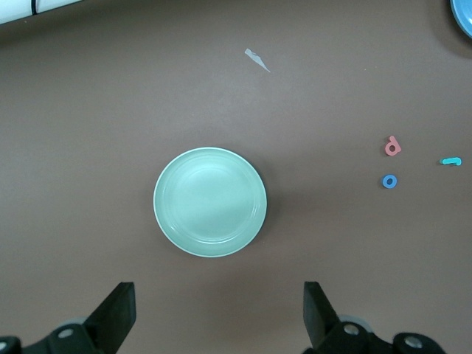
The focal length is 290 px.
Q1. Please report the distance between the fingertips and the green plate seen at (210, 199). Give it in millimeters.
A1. Measured from the fingertips, the green plate seen at (210, 199) is 358 mm away.

